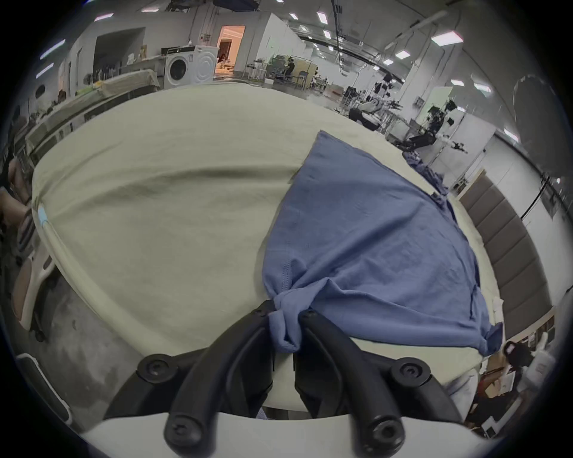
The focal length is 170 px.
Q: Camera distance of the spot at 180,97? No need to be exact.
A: 37cm.
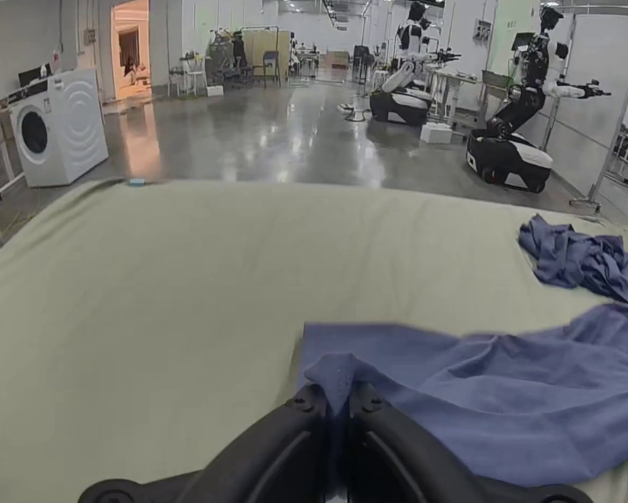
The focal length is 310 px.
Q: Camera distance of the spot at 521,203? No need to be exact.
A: 188cm.
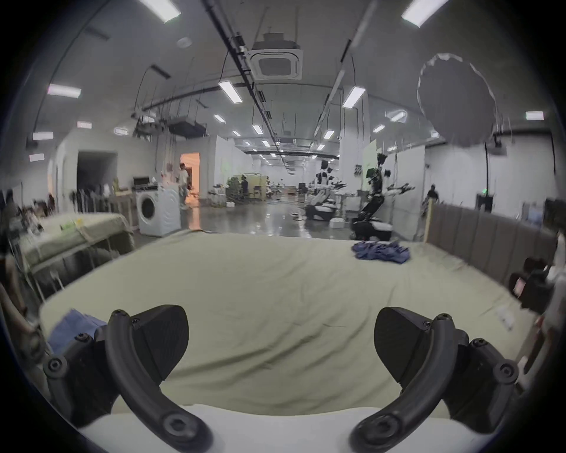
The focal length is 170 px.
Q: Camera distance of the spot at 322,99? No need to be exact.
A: 514cm.
